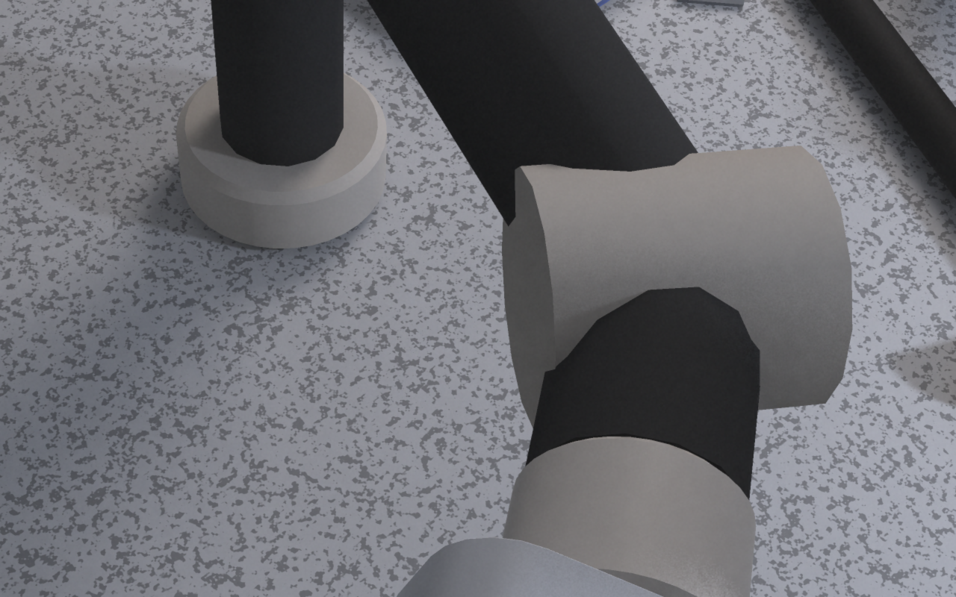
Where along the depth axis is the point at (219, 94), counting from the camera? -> 0.69m
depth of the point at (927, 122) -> 0.76m
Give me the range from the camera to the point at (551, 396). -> 0.39m
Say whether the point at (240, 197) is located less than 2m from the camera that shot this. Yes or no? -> yes
